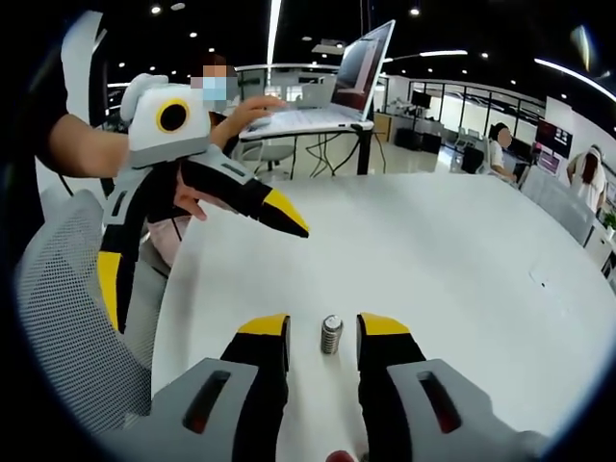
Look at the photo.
Point <352, 70> appears at a camera distance of 0.42 m.
The depth of point <300, 260> is 0.27 m.
Of point <419, 88> and point <169, 153>, the more remote from the camera is point <419, 88>.
Between point <308, 254> and point <306, 77>, the one closer to the camera is point <308, 254>.
Going straight from point <306, 77> to point <419, 88> covers 3.27 m.
In this image, the depth of point <275, 225> is roughly 0.17 m.
Measured point to point, point <275, 225> and point <169, 153> are 0.12 m apart.
